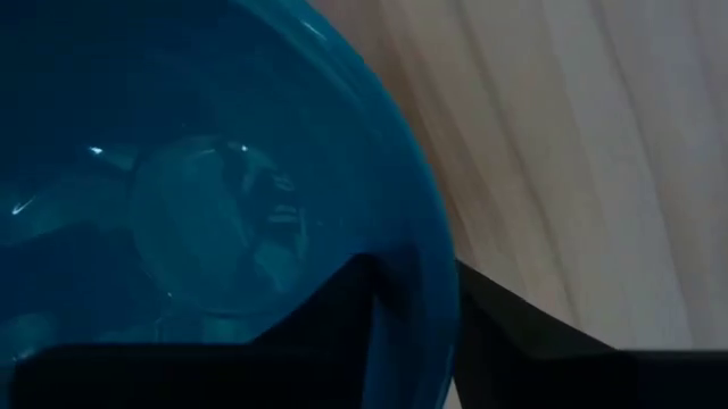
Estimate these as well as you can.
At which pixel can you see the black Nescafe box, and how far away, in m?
Black Nescafe box not found.
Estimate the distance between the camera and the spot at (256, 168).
0.116m.
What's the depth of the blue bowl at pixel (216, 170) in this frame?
0.118m.
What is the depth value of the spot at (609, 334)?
0.138m.
